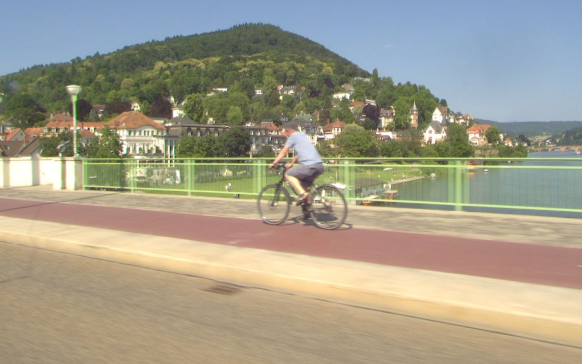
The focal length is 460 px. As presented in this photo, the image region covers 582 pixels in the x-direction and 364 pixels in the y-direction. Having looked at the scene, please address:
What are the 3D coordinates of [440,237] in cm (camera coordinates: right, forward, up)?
(227, 692, -80)

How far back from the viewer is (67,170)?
52.7ft

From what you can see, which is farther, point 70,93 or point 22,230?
point 70,93

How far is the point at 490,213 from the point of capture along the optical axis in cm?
895

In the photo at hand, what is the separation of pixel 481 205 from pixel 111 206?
8.35 m

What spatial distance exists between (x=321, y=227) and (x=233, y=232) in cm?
148

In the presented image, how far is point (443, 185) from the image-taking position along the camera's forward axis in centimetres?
939

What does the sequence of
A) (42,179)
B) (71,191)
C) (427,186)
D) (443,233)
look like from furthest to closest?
(42,179) → (71,191) → (427,186) → (443,233)

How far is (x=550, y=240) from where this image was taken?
659 centimetres

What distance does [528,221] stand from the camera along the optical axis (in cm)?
808

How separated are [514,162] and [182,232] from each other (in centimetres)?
618

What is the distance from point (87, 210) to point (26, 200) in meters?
3.57

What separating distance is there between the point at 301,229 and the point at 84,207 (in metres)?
6.06

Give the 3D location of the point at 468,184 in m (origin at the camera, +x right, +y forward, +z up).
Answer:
(3.53, 9.04, -0.04)

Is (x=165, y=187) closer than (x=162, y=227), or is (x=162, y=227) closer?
(x=162, y=227)

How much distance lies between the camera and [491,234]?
7.04m

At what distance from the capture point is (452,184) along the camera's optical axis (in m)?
9.21

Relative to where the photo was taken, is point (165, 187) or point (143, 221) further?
point (165, 187)

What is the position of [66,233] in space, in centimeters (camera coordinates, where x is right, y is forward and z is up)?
(-384, 789, -83)

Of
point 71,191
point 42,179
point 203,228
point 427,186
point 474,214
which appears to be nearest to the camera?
point 203,228

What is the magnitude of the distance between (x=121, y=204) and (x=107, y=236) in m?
4.00

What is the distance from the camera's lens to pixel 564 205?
8.25 m

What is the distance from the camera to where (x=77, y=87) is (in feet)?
51.1
